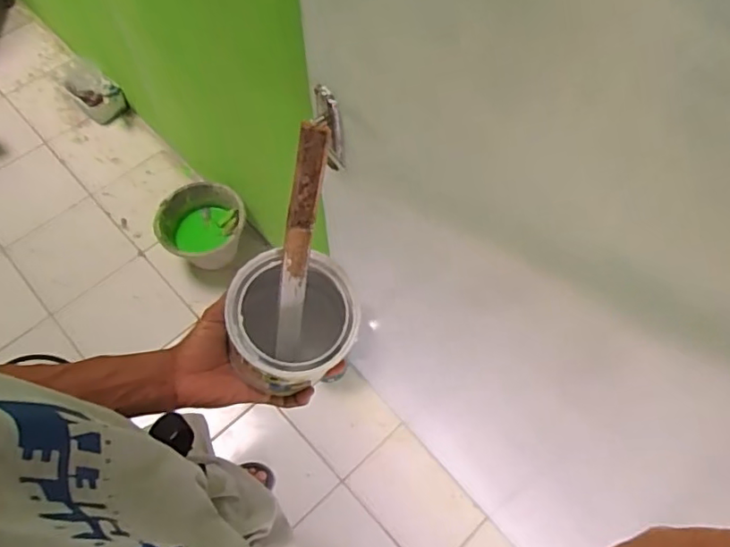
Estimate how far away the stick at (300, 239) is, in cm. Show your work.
Edges: (317, 121), (281, 360)
Real size ≈ 19.3 cm
Apparent size = √((317 − 281)² + (360 − 121)²) = 242 px
Focal length ≈ 570 px
Depth = focal length × real size ÷ apparent size = 570 × 19.3 ÷ 242 = 45.5 cm
